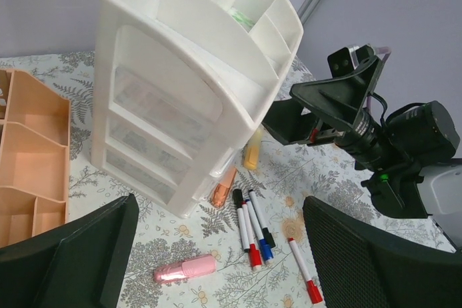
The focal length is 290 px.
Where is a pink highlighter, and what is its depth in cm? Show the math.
Location: (197, 267)
Edges: (154, 277), (215, 262)
Span in pixels = √((215 - 154)² + (277 - 262)²) = 63 px
Real span ≈ 8.5 cm
Distance = focal length · real span / span in pixels = 290 · 8.5 / 63 = 39.1 cm
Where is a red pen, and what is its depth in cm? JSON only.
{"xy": [312, 295], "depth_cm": 44.5}
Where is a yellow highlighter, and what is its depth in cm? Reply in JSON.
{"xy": [251, 167], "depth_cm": 52.6}
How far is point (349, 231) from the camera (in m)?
0.094
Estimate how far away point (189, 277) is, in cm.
38.7
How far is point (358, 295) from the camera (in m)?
0.088
